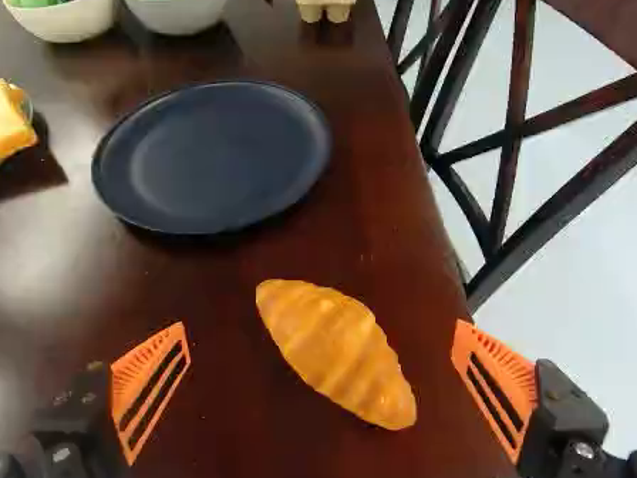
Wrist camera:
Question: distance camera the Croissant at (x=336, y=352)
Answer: About 0.213m.

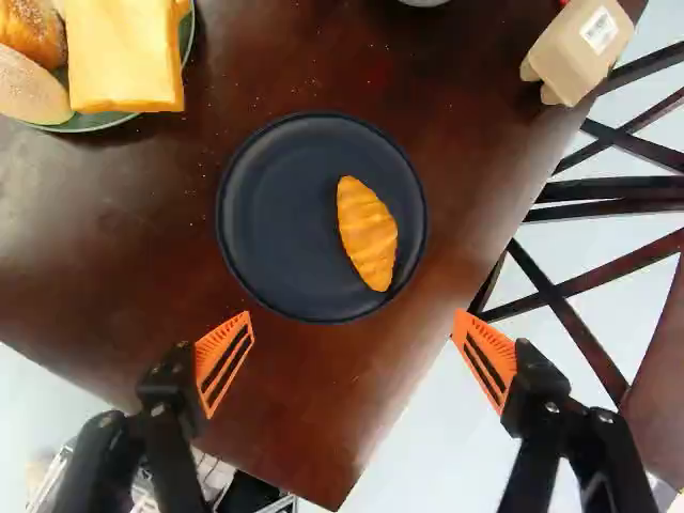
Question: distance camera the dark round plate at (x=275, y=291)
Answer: About 0.316m.

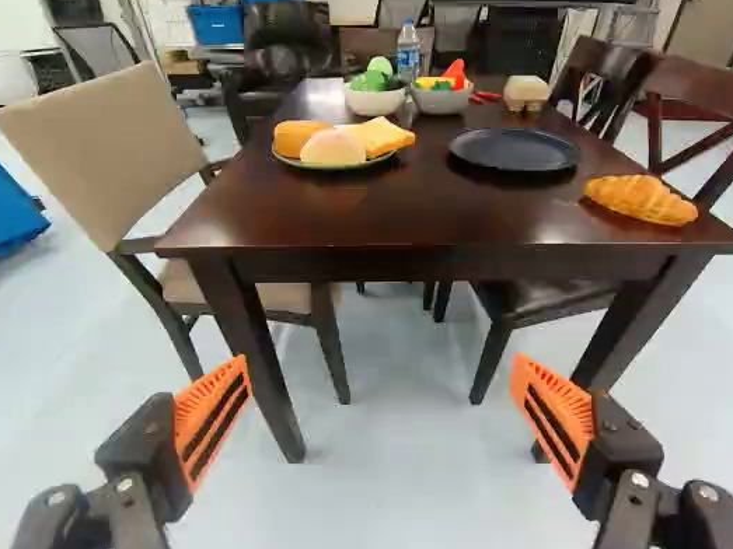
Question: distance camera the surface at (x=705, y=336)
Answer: About 1.180m.

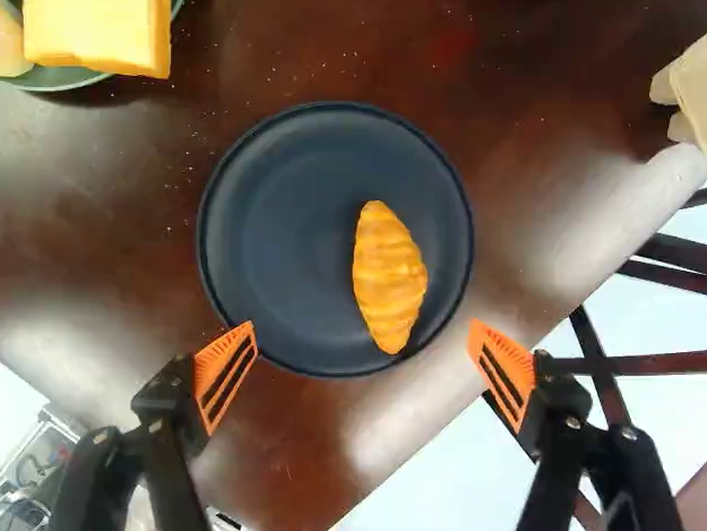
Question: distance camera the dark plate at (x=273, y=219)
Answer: About 0.257m.

